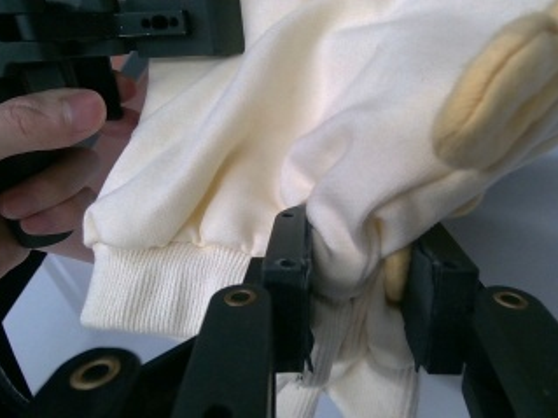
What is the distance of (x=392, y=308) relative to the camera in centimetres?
8.7

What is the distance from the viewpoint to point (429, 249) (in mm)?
76

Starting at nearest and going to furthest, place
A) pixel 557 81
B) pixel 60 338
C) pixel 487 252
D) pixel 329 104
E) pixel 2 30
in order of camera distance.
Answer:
pixel 557 81 < pixel 329 104 < pixel 2 30 < pixel 487 252 < pixel 60 338

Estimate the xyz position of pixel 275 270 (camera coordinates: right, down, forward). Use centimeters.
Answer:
(0.0, 1.2, 7.2)

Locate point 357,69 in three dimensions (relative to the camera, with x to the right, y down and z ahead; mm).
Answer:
(19, -34, 90)

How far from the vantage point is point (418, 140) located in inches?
2.86

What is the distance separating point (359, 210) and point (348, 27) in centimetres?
5.1

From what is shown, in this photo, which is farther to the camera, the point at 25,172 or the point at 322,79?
the point at 25,172

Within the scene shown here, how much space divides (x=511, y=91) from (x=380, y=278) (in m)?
0.047

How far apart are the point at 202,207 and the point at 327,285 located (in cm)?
5.2

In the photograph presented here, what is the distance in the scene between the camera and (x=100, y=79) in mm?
169

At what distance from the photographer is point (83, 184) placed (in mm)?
194

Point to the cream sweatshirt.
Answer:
(312, 147)

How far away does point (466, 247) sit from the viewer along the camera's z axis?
0.575 feet

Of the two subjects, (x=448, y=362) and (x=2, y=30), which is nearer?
(x=448, y=362)

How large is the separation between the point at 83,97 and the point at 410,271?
135mm

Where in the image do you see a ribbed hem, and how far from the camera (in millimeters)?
(172, 287), 114 millimeters

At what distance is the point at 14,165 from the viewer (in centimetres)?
18.0

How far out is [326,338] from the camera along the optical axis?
87mm
